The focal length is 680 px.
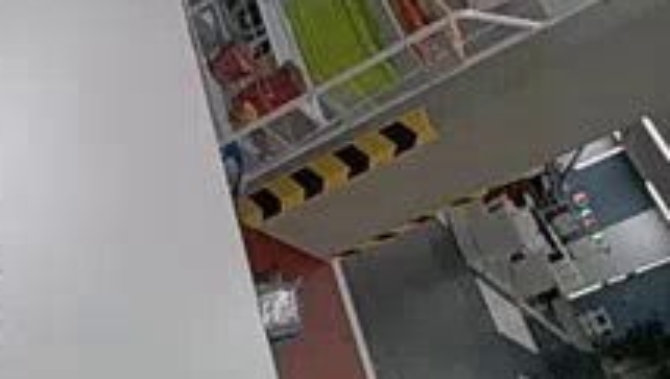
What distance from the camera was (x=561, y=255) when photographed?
35.076ft

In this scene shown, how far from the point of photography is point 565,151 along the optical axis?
9.664 ft

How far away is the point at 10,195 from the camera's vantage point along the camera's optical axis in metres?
0.39

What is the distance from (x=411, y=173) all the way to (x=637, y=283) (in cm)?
956.7

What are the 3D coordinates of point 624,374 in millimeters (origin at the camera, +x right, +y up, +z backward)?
(4495, -2866, -11704)

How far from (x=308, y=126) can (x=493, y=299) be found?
5679 millimetres

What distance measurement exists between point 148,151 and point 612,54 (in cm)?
216.0

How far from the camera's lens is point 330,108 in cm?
194.1

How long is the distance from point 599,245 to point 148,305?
36.065 ft

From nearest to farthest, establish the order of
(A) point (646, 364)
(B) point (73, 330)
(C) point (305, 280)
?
(B) point (73, 330)
(C) point (305, 280)
(A) point (646, 364)

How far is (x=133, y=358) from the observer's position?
43.0cm

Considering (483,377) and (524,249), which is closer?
(483,377)

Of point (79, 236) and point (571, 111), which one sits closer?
point (79, 236)

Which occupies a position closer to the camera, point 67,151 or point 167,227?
point 67,151

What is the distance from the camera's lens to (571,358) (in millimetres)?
10071

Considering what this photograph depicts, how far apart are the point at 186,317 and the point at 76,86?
195mm

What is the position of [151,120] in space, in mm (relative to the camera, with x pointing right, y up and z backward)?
(-163, 61, -585)

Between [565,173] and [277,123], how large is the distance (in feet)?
29.67

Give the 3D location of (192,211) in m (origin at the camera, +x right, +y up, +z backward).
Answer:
(-0.125, -0.018, -0.583)

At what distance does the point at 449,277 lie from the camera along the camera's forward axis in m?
6.00

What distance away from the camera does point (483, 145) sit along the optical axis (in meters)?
2.70

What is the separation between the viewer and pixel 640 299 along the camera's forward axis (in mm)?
11274

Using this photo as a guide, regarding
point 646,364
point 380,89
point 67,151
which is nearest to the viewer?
point 67,151
